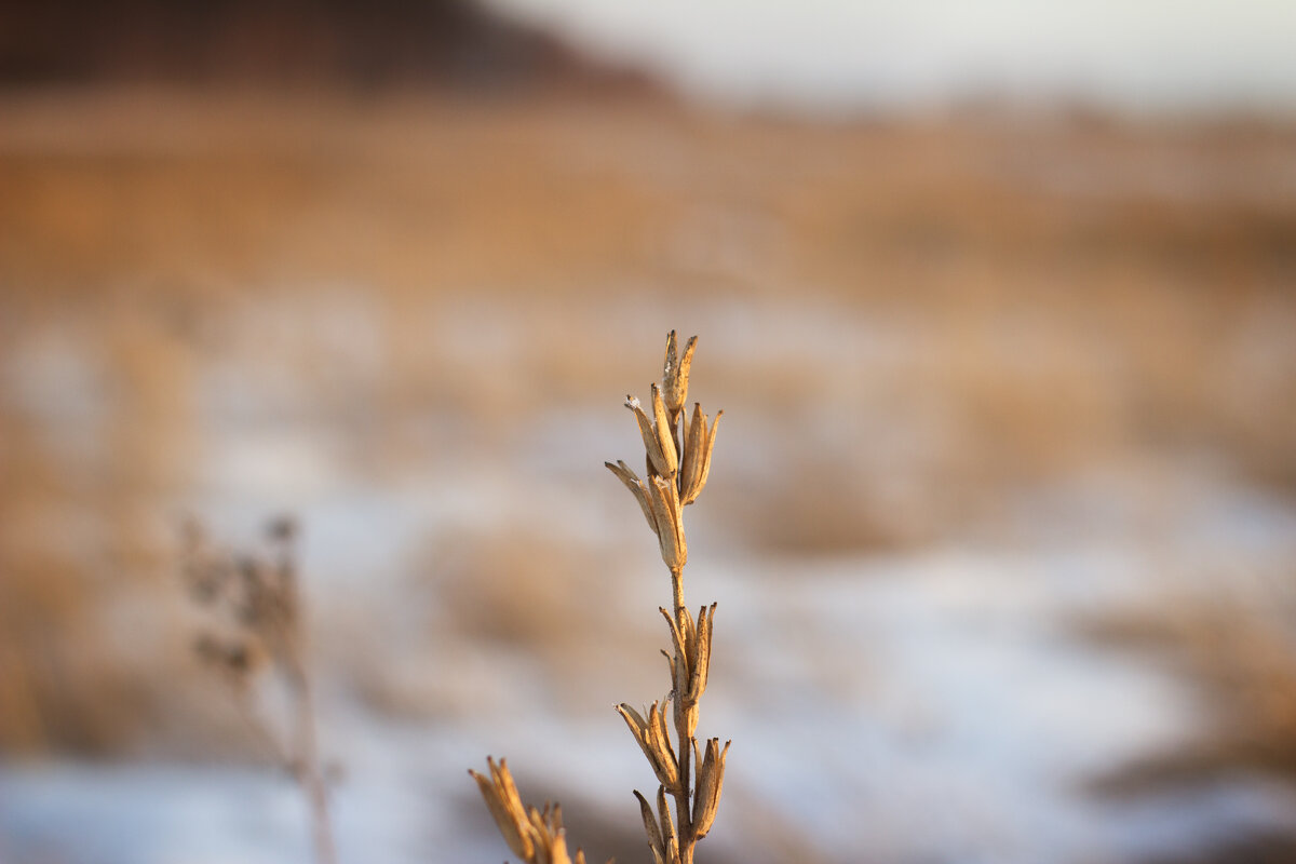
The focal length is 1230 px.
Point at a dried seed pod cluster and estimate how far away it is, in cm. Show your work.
Pixel: (672, 455)
Edge pixels: (666, 564), (674, 333)
Size in pixels = √((674 - 666)² + (564 - 333)²) = 231 px
Real size ≈ 6.2 cm
Depth = focal length · real size / size in pixels = 1230 · 6.2 / 231 = 33.0 cm
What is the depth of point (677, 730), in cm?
34.3
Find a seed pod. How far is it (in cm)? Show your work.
Pixel: (669, 522)
Edge pixels: (660, 476), (678, 569)
Size in pixels = √((678 - 660)² + (569 - 476)²) = 95 px
Real size ≈ 2.5 cm
Depth = focal length · real size / size in pixels = 1230 · 2.5 / 95 = 32.4 cm
